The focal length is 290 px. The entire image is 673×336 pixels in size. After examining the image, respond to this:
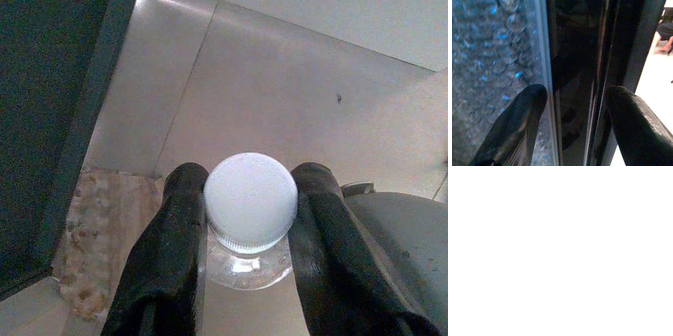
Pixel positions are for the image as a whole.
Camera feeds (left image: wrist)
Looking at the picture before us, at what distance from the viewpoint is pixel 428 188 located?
0.58 metres

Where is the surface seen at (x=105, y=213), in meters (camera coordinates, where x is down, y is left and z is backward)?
(0.126, 0.334, -0.782)

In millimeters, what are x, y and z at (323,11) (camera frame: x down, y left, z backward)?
(-287, -179, -522)

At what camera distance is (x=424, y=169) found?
577mm

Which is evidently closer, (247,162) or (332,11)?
(247,162)

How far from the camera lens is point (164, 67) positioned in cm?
69.6

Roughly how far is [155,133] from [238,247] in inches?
26.52

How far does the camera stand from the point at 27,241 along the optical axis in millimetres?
780

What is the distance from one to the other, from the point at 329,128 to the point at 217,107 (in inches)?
10.11

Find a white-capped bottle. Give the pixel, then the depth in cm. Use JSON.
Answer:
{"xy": [251, 199], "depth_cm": 8.2}

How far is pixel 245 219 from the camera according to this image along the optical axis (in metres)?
0.08

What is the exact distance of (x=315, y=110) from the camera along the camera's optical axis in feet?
2.02

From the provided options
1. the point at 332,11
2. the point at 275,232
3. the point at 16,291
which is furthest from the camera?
the point at 16,291

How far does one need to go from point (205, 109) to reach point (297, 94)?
215mm

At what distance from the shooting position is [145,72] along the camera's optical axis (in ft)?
2.32

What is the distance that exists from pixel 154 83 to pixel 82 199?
382 millimetres

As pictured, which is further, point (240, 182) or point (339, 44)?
point (339, 44)

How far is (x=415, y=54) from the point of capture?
53.1cm
